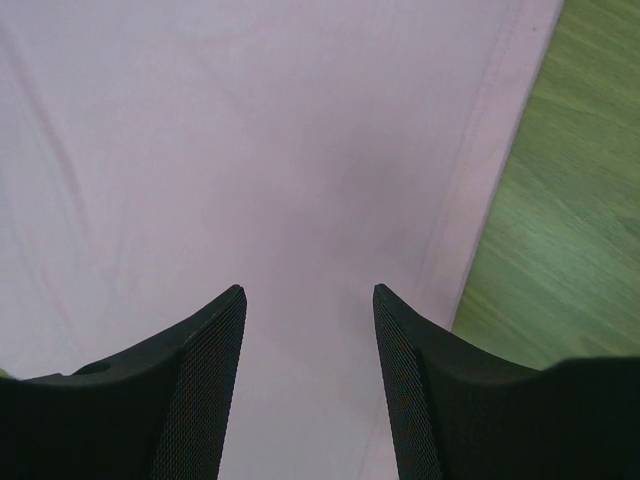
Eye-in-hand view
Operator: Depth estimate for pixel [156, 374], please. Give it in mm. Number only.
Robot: 72
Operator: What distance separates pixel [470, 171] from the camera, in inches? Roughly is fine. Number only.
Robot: 8
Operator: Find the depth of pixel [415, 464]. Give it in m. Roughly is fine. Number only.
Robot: 0.09
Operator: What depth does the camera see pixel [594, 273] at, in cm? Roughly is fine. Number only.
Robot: 20
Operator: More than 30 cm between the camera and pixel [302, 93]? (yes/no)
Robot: no
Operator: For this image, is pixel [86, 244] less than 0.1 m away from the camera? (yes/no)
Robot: no
